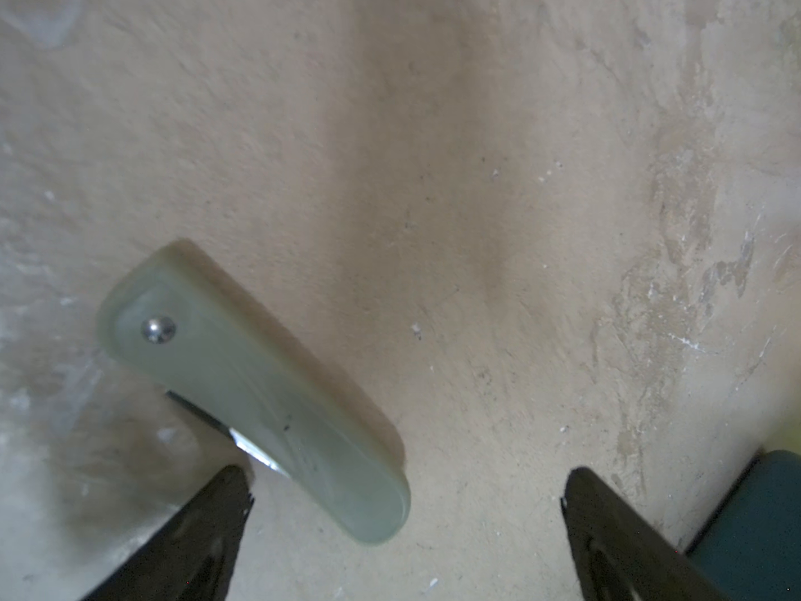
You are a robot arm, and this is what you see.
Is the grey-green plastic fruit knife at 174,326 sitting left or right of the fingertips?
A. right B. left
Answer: B
